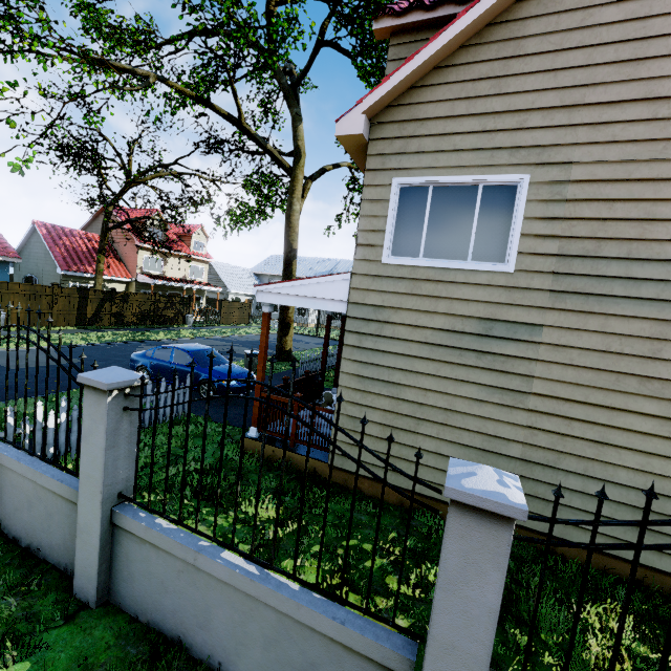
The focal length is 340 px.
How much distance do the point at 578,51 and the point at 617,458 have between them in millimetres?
5528

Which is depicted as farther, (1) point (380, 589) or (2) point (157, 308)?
(2) point (157, 308)

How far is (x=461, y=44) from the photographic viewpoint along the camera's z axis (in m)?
5.06

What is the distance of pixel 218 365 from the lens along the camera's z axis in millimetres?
11047

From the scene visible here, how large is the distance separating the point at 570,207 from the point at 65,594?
759 cm

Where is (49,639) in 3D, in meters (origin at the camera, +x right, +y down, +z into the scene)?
(-2.57, 2.73, 3.01)

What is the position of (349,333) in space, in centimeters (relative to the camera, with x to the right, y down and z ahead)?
(25, -3, 595)

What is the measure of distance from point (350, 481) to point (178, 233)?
33.7 m

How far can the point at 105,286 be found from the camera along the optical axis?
87.7ft

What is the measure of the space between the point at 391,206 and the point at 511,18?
2967 mm

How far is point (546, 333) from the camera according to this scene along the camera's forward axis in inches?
189

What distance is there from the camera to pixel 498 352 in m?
5.04

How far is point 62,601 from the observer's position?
11.1 ft

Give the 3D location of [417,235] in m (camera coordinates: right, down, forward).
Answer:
(1.34, -1.64, 5.48)

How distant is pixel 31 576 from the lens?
11.9ft

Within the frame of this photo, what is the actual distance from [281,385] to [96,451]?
15.1 ft

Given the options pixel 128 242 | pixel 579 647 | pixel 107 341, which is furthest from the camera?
pixel 128 242

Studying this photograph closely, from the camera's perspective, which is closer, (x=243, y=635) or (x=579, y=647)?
(x=243, y=635)

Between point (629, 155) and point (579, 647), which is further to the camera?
point (629, 155)

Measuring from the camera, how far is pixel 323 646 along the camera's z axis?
2506mm

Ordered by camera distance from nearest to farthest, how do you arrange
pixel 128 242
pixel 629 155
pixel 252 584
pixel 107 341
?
pixel 252 584 < pixel 629 155 < pixel 107 341 < pixel 128 242

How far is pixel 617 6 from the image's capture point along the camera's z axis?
4.36 meters

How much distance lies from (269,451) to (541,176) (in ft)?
21.4
